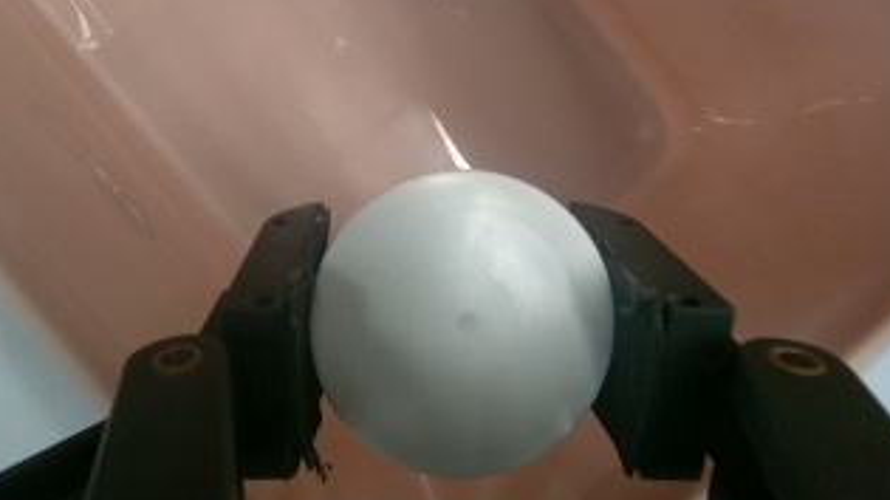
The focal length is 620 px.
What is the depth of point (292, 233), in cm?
9.4
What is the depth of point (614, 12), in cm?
20.7
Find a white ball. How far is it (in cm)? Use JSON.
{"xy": [464, 295], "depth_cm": 8.2}
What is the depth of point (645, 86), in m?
0.212
